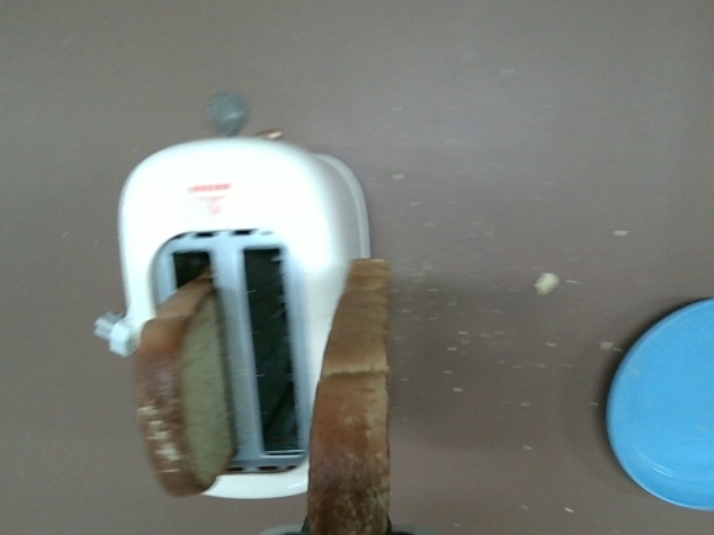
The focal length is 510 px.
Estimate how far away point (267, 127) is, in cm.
42.5
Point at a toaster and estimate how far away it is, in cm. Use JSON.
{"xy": [266, 214], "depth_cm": 27.9}
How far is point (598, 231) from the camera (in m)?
0.433
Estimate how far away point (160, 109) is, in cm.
42.4
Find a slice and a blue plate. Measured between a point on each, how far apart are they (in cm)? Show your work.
Slice: at (185, 412), depth ~ 25.4 cm
Blue plate: at (702, 399), depth ~ 45.7 cm
Offset in the image plane ~ 39.1 cm
Depth offset = 45.7 - 25.4 = 20.3 cm
Total distance = sqrt(offset in the image plane**2 + depth offset**2) = sqrt(39.1**2 + 20.3**2) = 44.1 cm
